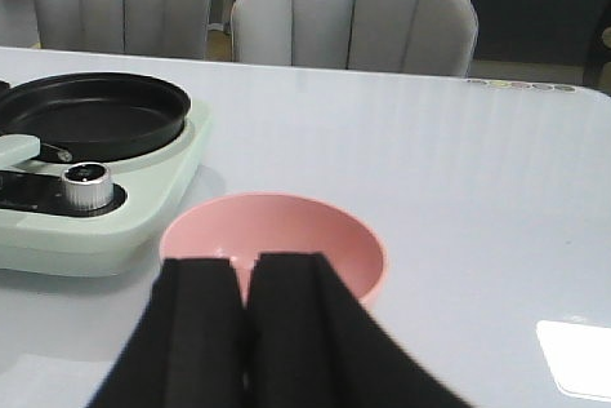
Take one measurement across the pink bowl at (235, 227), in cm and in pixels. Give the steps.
Real size ≈ 13.0 cm
Edges: (163, 236), (384, 255)
Apparent size = √((384 - 163)² + (255 - 236)²) = 222 px
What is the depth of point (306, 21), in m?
1.330
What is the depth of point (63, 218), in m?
0.395
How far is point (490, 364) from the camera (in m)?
0.369
